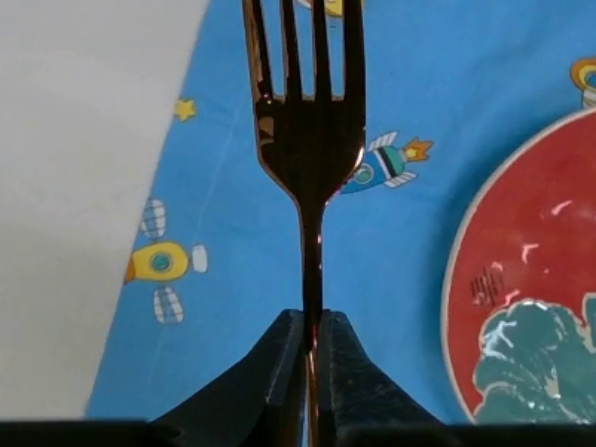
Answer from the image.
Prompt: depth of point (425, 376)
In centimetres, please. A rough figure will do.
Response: 31 centimetres.

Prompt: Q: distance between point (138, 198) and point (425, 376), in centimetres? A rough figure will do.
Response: 18 centimetres.

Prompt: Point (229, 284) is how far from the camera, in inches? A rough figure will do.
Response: 12 inches.

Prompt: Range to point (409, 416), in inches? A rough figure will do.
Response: 3 inches.

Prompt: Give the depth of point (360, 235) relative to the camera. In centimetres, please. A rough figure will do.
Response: 30 centimetres.

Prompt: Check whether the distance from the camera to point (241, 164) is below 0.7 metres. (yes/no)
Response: Yes.

